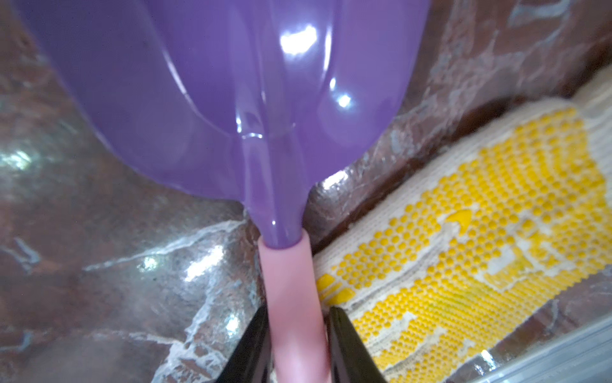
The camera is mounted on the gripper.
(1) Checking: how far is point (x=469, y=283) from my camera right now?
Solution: It's 9.5 cm away.
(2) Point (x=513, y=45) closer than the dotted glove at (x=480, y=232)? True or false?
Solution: True
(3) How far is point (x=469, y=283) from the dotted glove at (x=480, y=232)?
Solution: Around 2.4 cm, point to point.
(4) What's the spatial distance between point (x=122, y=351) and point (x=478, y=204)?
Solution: Around 16.3 cm, point to point.
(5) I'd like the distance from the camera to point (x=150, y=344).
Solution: Close to 9.8 cm.
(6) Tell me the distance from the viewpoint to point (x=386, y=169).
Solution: About 7.8 cm from the camera.
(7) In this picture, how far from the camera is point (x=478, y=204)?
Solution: It's about 8.3 cm away.
